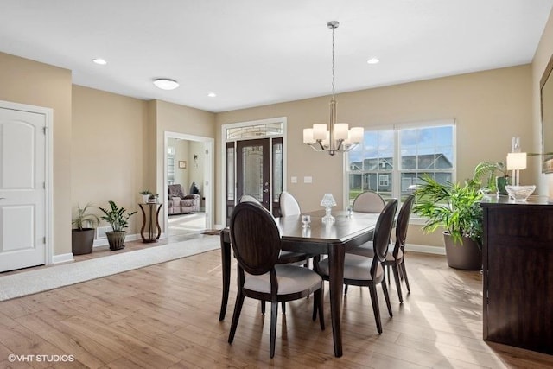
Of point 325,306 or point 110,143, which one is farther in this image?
point 110,143

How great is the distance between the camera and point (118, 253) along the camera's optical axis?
5008mm

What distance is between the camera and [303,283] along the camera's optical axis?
7.20ft

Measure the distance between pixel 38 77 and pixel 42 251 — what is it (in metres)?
2.25

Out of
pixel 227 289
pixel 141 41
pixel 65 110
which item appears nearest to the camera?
pixel 227 289

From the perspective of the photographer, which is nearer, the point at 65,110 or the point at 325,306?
the point at 325,306

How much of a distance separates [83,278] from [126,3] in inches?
114

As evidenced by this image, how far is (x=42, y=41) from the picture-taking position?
11.8 feet

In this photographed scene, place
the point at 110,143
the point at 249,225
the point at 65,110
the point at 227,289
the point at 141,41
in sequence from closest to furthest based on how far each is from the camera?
the point at 249,225, the point at 227,289, the point at 141,41, the point at 65,110, the point at 110,143

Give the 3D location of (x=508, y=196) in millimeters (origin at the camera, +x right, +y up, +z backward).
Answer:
(2026, -106, -2885)

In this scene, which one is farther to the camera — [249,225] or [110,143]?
[110,143]

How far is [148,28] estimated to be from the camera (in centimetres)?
330

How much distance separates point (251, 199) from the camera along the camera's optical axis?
3.18m

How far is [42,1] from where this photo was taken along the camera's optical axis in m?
2.80

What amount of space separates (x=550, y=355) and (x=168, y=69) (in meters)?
4.81

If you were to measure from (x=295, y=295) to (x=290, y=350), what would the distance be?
360 mm

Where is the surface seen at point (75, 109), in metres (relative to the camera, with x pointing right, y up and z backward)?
(-3.18, 1.19, -5.23)

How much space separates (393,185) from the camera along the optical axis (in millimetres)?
5277

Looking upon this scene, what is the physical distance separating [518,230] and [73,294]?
378 cm

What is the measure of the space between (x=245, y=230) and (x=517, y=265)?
1766mm

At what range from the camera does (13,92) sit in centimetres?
399

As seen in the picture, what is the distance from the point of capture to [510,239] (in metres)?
2.15

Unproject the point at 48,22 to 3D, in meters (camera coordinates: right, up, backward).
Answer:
(-2.20, 1.56, -3.19)
